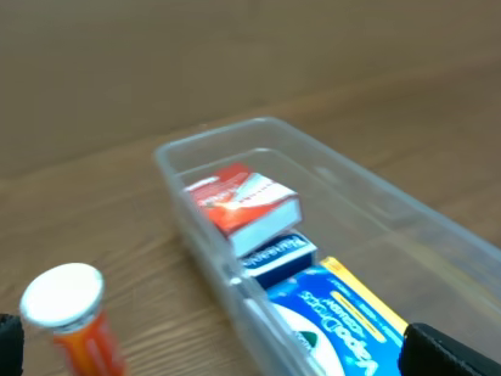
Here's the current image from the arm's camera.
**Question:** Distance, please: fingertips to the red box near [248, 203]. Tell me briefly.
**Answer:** Distance is 0.226 metres.

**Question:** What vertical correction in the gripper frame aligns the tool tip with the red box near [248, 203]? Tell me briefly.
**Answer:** It's 0.071 metres down.

